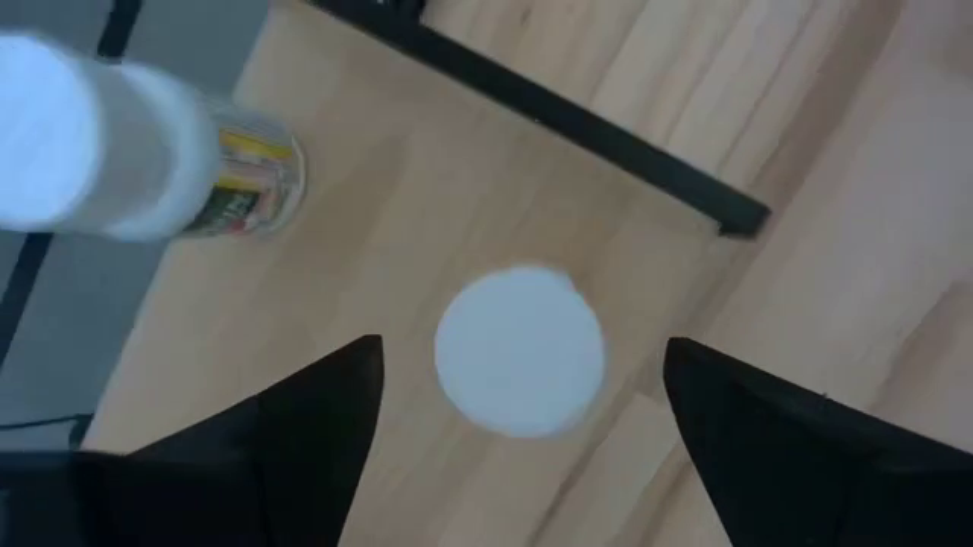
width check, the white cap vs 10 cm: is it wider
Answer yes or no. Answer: No.
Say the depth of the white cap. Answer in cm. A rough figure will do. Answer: 13
